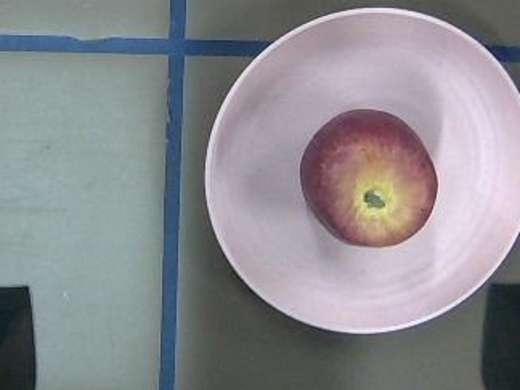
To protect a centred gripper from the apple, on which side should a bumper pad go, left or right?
right
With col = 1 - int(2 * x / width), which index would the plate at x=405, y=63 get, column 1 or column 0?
column 0
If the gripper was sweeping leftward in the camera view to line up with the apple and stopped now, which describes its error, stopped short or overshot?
overshot
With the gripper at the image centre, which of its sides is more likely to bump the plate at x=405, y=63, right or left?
right
